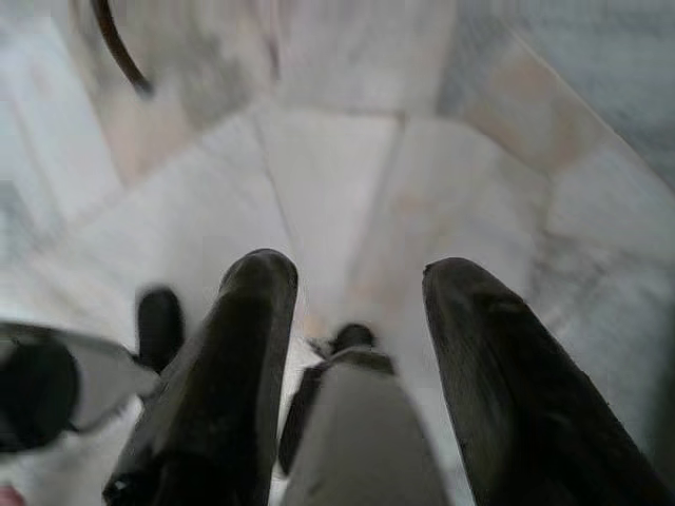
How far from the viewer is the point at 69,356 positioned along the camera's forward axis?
381mm

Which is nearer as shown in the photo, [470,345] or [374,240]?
[470,345]

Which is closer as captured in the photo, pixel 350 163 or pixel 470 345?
pixel 470 345

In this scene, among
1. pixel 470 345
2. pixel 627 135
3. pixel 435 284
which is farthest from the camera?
pixel 627 135

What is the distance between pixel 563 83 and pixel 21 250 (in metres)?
0.876

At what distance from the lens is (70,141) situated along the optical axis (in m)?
0.675

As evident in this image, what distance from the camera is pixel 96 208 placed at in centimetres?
66.8

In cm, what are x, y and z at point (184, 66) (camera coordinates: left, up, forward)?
(23.1, 27.6, 65.6)

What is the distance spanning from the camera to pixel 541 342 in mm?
65

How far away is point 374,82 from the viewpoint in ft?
2.086

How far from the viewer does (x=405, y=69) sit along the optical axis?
63.4 centimetres

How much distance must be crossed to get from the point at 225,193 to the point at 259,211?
0.199 feet

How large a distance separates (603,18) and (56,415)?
0.836 metres

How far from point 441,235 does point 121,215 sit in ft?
1.617

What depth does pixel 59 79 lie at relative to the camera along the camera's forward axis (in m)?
0.681

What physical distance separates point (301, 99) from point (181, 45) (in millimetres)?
206

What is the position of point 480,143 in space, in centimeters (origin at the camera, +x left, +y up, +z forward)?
(-21.7, 15.0, 62.6)

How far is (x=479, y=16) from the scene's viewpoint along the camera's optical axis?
0.630m

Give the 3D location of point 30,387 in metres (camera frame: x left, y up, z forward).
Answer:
(0.241, -0.113, 0.337)

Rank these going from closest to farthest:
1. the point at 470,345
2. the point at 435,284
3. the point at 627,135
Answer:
the point at 470,345
the point at 435,284
the point at 627,135

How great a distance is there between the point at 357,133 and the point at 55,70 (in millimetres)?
497

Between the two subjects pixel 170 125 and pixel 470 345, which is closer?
pixel 470 345

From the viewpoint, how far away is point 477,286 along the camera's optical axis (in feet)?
0.266
